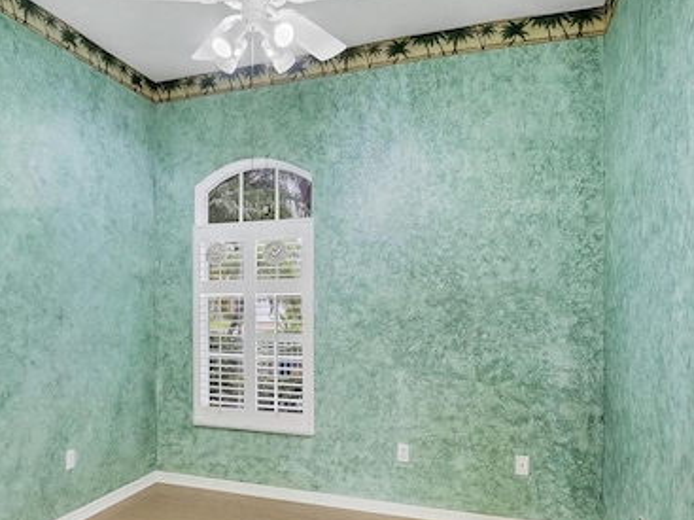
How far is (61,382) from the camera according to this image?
3.04 m

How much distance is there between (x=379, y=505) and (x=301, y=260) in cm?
171

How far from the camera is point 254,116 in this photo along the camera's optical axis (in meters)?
3.95

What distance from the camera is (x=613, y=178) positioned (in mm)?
3189

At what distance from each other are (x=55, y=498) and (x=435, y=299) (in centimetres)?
263

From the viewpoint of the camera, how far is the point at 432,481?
3469 mm

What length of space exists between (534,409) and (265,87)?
277cm

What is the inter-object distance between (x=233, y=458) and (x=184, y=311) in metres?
1.15

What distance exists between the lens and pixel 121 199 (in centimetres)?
370

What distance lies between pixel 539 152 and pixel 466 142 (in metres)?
0.42

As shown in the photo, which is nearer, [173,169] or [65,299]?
[65,299]

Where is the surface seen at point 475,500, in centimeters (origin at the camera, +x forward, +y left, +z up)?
(341, -78, -149)

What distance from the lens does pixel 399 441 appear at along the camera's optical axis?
11.6 feet

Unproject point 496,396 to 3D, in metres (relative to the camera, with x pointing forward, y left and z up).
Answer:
(3.44, -0.89, -0.84)

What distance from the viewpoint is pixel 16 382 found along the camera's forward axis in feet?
8.90

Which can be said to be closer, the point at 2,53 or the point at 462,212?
the point at 2,53

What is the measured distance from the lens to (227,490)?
3.77 meters

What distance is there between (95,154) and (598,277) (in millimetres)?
3199

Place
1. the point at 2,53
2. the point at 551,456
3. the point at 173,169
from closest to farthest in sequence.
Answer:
the point at 2,53 → the point at 551,456 → the point at 173,169

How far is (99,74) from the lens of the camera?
3.54 metres

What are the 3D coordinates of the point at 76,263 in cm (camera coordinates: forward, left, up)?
(323, 170, -2)

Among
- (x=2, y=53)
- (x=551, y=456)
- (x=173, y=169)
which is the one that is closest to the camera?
(x=2, y=53)
